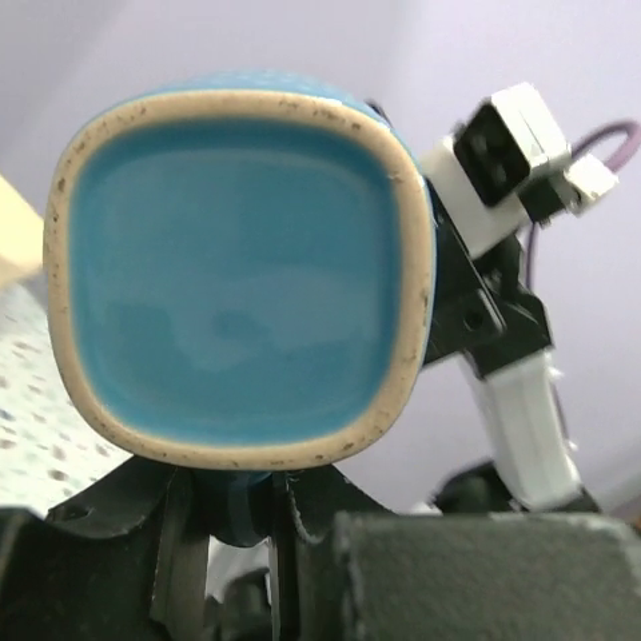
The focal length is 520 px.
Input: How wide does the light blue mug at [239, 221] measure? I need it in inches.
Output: Around 2.2 inches, I'd say.
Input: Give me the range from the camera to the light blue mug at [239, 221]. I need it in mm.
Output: Around 74 millimetres.
